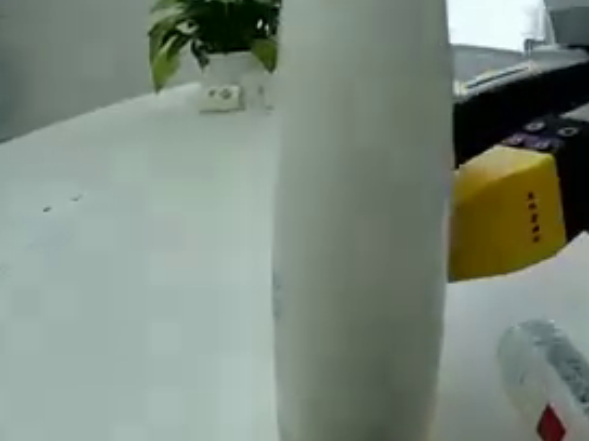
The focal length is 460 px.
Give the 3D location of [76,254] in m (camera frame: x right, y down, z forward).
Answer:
(-0.163, 0.021, 0.314)

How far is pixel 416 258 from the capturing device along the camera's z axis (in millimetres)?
63

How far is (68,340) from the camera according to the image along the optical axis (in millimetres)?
216

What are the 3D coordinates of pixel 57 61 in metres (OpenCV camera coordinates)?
(-1.456, -1.004, 2.420)

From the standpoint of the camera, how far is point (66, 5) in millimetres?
2298

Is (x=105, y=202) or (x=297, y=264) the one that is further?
(x=105, y=202)

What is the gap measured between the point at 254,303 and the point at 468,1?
2.368 metres

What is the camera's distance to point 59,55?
240.4cm

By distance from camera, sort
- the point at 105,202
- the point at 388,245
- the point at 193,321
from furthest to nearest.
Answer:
1. the point at 105,202
2. the point at 193,321
3. the point at 388,245

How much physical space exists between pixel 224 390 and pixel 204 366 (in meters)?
0.019

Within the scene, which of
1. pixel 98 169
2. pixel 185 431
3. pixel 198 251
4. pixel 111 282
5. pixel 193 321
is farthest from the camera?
pixel 98 169

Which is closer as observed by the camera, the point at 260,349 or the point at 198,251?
the point at 260,349

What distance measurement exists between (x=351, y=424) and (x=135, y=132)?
0.791 meters

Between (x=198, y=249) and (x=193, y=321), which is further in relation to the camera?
(x=198, y=249)

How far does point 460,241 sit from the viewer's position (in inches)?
3.49

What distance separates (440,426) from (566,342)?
61 millimetres

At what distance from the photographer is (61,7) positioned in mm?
2305

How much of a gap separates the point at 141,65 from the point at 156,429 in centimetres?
254.6

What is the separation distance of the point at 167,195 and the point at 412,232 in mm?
388

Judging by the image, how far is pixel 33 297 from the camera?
259 mm

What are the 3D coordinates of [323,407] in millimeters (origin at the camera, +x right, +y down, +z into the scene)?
(4, 30, 68)

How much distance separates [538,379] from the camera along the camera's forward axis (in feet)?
0.471

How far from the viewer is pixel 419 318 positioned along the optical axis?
0.066 m
